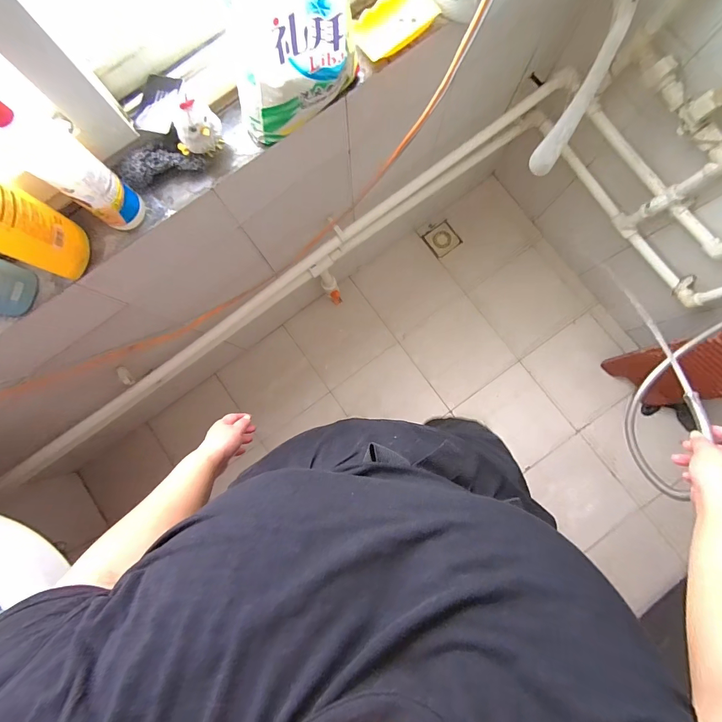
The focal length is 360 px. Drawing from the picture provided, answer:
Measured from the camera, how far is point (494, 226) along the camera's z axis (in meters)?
1.319

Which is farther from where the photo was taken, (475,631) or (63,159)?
(63,159)

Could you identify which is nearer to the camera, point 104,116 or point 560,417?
point 104,116

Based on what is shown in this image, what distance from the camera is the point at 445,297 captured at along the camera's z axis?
1.241m

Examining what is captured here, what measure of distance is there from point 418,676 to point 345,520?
74 mm

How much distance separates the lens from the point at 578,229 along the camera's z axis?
46.44 inches

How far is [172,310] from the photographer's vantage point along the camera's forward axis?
2.768 ft

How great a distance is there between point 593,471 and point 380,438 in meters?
1.181

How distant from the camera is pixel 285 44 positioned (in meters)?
0.401

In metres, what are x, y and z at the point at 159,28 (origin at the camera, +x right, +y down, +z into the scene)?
(-0.307, -0.503, 0.528)

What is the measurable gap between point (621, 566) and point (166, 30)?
1.717 meters

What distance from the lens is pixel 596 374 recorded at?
1251 mm

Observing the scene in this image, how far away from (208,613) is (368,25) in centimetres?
74.0

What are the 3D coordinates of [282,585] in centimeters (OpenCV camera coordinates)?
(-3.8, 10.8, 17.1)

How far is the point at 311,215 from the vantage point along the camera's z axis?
80.4 cm

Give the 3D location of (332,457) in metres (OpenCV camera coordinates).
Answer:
(-0.029, 0.099, 0.362)

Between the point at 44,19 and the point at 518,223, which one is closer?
the point at 44,19

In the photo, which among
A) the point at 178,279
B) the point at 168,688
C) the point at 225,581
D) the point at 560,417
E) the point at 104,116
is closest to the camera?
the point at 168,688

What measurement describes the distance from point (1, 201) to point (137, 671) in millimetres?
514

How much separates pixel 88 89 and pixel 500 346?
1.208 meters

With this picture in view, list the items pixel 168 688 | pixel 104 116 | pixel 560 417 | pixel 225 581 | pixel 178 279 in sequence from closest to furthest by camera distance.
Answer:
pixel 168 688 → pixel 225 581 → pixel 104 116 → pixel 178 279 → pixel 560 417

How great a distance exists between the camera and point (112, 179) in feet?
1.491

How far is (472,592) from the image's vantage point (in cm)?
16.9
